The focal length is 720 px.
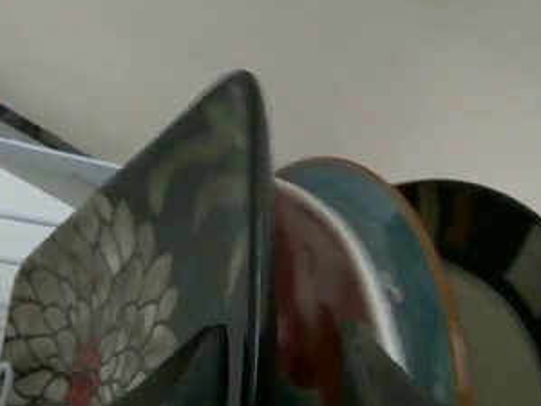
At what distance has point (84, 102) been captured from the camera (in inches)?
19.10

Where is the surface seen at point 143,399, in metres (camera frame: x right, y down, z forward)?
(-0.018, 0.028, 0.100)

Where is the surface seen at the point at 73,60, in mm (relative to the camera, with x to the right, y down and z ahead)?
(-126, -90, 470)

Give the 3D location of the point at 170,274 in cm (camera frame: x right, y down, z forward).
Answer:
(-2.5, 1.8, 18.0)

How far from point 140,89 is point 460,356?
330 millimetres

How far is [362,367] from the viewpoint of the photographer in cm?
11.1

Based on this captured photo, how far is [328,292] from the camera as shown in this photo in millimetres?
166

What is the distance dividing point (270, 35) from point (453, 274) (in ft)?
0.66

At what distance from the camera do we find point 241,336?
0.484ft

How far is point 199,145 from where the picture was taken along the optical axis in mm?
190

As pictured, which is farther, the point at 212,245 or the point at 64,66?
the point at 64,66

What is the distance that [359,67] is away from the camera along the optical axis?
0.42 meters

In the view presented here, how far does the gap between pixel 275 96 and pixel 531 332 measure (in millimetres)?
243

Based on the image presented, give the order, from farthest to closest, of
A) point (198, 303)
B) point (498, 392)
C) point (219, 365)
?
point (498, 392) → point (198, 303) → point (219, 365)

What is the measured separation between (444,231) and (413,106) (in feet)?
0.49

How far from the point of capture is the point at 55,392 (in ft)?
0.76

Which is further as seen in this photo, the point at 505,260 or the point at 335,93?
the point at 335,93

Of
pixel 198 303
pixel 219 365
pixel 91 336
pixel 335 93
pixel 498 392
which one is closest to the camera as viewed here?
pixel 219 365

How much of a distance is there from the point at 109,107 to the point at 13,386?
0.26m

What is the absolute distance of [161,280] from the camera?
18.4 cm

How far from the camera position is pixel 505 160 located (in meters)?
0.43

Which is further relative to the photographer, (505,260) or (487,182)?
(487,182)

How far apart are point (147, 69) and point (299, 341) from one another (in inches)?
13.13
